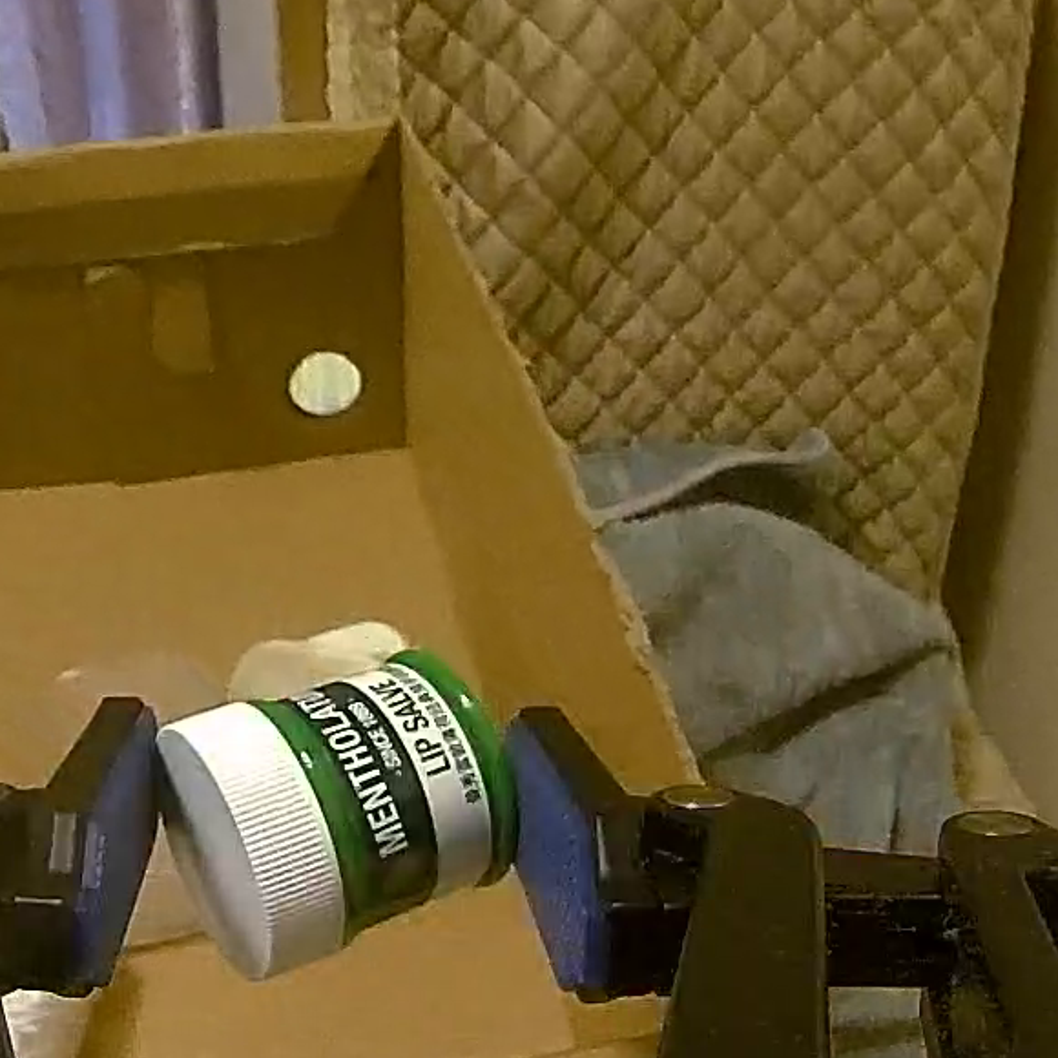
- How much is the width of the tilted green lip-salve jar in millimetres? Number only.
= 24
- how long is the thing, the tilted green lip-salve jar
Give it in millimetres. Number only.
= 35
